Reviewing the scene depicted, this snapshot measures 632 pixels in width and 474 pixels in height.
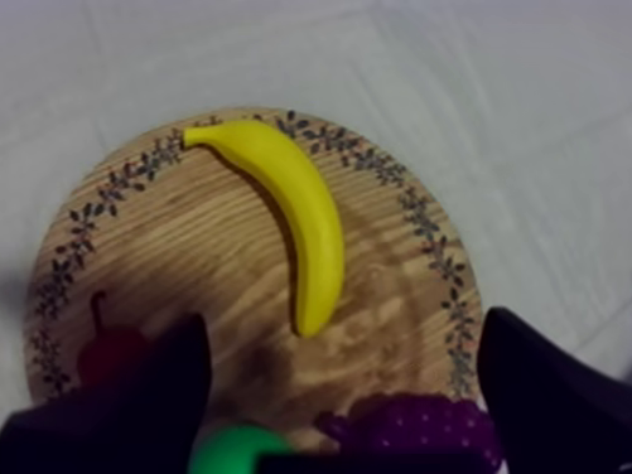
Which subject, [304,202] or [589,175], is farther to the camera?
[589,175]

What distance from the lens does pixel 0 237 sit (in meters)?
0.29

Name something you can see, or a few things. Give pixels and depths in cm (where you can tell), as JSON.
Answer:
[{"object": "banana", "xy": [293, 214], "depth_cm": 30.5}, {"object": "board", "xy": [187, 246], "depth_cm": 32.0}, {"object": "red fruit", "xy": [111, 354]}]

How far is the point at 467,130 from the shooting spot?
388 millimetres

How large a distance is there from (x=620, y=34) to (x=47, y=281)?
2.114ft

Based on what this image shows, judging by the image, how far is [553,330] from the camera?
1.217 feet

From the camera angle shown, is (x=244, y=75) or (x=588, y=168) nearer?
(x=244, y=75)

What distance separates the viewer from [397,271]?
347 millimetres

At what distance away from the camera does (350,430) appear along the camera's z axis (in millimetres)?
308

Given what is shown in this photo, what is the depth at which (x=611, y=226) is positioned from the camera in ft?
1.33

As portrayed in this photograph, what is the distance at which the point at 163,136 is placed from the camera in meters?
0.32

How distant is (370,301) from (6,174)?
0.28 m

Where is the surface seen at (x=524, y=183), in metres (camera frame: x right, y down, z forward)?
(0.178, -0.046, 0.391)

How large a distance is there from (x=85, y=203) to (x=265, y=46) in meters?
0.18

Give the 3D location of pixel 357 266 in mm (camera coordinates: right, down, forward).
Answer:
(29, 21, 345)

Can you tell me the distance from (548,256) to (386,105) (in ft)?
0.61

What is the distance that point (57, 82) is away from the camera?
323mm
